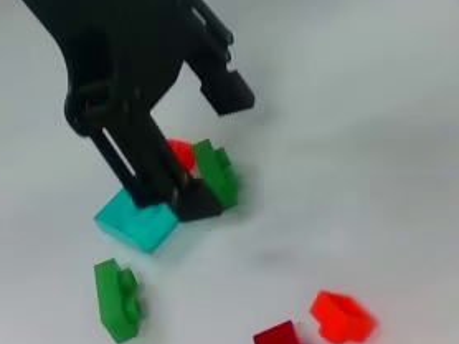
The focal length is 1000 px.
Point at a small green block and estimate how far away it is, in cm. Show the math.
Position in the image: (116, 283)
Endpoints: (112, 260), (126, 340)
Size in the image = √((126 − 112)² + (340 − 260)²) = 81 px
True size ≈ 3.3 cm
Distance = focal length × true size ÷ size in the image = 1000 × 3.3 ÷ 81 = 40.7 cm
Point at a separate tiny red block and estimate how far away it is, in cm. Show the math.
Position in the image: (344, 320)
Endpoints: (312, 305), (370, 334)
Size in the image = √((370 − 312)² + (334 − 305)²) = 65 px
True size ≈ 2.1 cm
Distance = focal length × true size ÷ size in the image = 1000 × 2.1 ÷ 65 = 32.3 cm
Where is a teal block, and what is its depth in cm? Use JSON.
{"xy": [142, 229], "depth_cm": 42.2}
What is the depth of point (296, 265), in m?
0.385
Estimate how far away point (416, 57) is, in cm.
44.4
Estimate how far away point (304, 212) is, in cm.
40.3
